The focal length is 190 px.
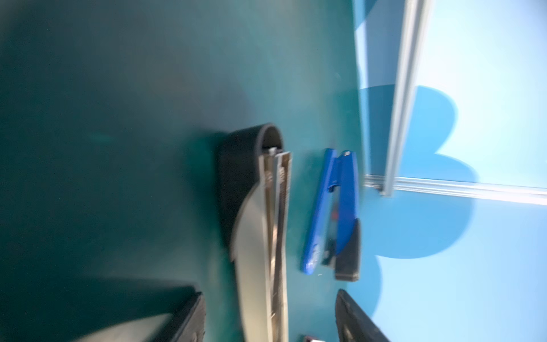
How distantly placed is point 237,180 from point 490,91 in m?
0.512

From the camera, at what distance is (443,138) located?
471 mm

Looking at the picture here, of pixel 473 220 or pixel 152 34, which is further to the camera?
pixel 473 220

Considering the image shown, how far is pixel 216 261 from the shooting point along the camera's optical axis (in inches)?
4.05

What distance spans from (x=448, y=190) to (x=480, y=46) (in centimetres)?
45.3

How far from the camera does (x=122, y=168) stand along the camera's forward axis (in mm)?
62

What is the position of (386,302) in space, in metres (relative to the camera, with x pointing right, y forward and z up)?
(0.362, 0.591, -0.331)

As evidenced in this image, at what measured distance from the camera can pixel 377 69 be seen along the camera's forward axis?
0.351 m

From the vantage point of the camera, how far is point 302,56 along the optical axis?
0.523 ft

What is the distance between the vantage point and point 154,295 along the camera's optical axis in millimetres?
76

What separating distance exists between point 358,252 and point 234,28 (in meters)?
0.206

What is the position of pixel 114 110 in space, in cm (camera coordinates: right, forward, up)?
(-4.7, 5.8, 2.2)

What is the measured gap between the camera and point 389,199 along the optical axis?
26.81 inches

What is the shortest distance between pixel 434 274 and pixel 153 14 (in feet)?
2.589

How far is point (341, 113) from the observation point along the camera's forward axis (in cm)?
29.2

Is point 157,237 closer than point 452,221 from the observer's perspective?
Yes

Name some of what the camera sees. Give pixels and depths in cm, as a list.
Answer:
- blue stapler (347, 206): 22.0 cm

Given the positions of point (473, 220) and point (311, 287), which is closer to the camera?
point (311, 287)
